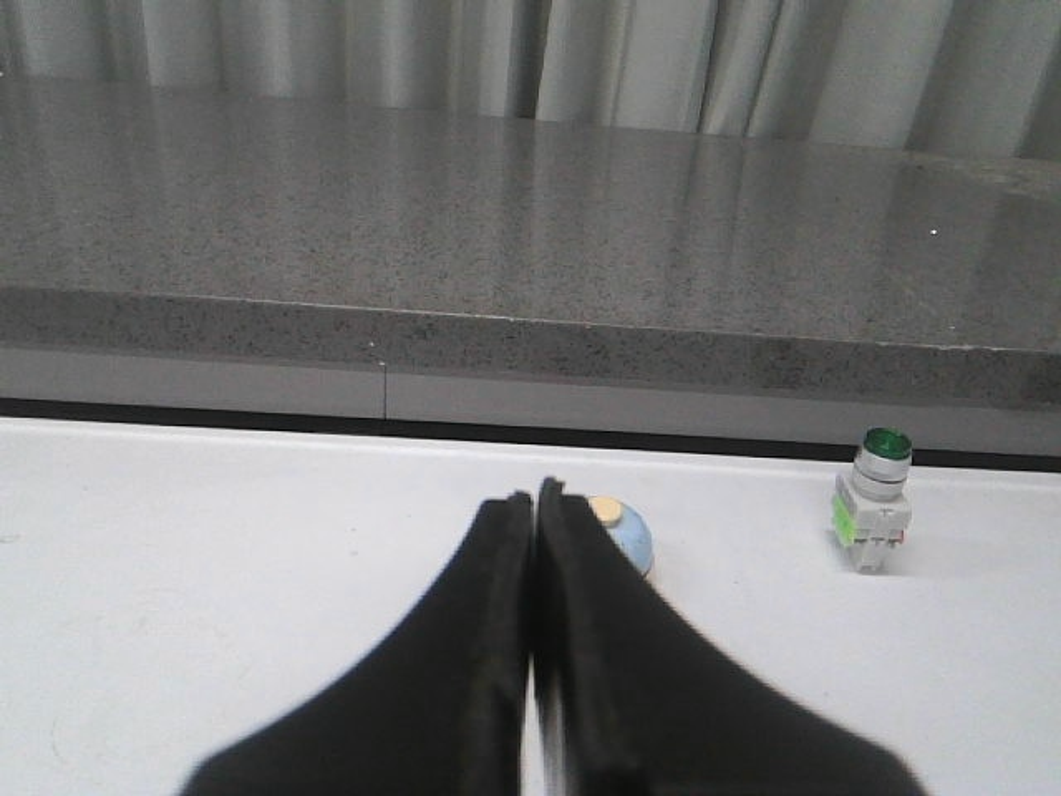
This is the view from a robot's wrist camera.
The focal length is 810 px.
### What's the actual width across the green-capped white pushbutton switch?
0.040 m

